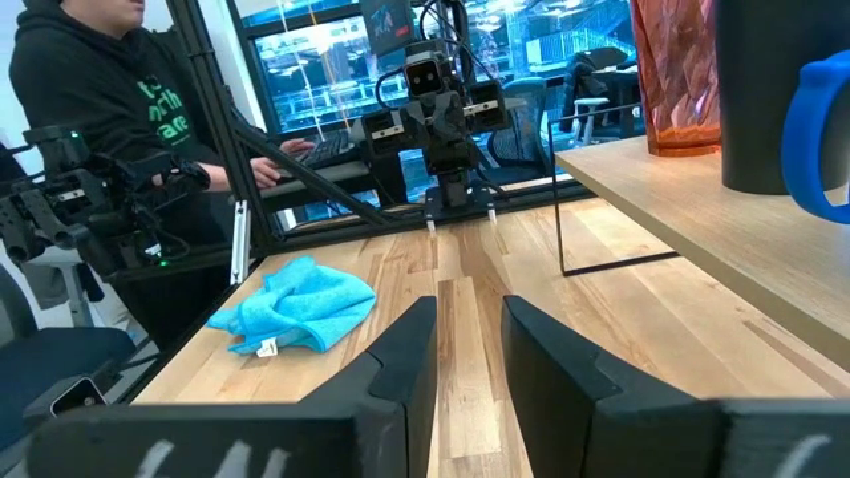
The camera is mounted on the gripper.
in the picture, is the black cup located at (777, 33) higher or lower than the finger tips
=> higher
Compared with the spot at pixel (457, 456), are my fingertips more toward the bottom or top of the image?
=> top
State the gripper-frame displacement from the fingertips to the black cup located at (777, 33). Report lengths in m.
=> right: 0.163; up: 0.078; forward: 0.144
